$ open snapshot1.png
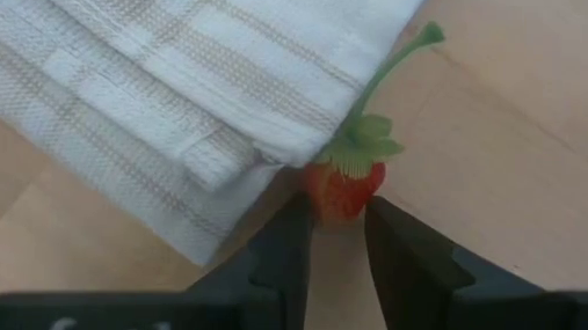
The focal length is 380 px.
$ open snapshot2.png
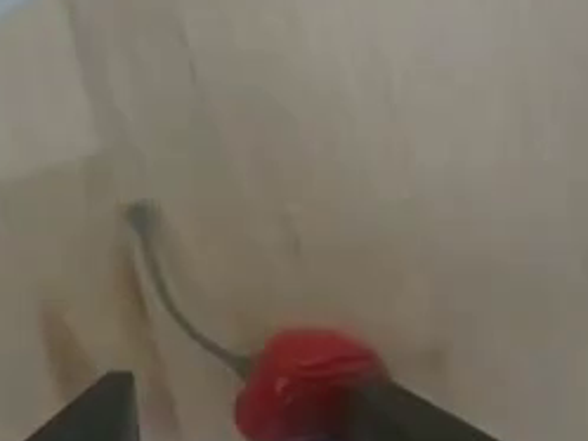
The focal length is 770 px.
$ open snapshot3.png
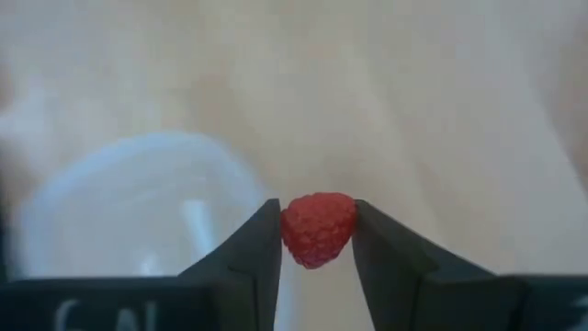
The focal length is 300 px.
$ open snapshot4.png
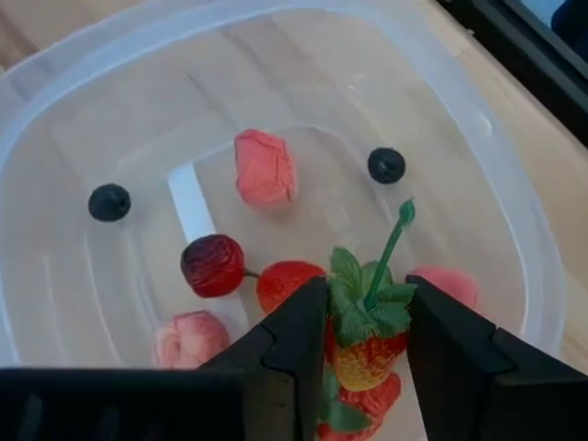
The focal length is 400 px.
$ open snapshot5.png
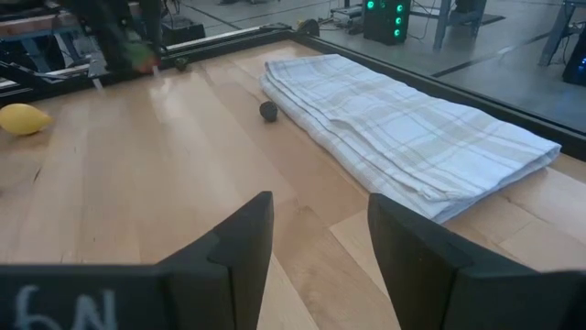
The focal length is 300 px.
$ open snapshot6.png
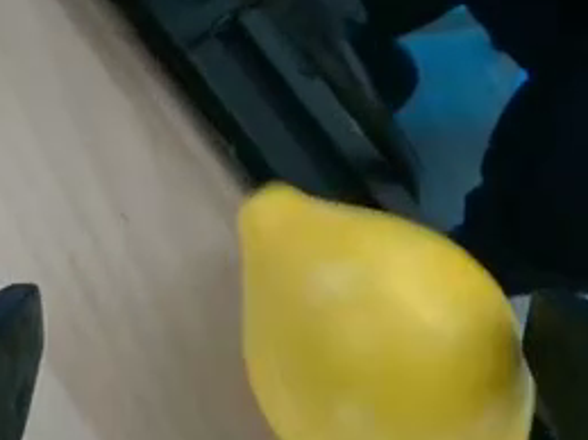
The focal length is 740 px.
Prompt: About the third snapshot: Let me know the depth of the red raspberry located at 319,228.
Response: 3.6 inches

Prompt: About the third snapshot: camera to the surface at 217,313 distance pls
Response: 1.5 inches

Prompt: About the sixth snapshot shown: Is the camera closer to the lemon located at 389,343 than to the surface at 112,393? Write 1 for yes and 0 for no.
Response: 1

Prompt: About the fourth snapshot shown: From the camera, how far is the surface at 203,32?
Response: 7.8 inches

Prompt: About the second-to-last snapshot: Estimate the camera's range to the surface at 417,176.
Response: 9.8 inches

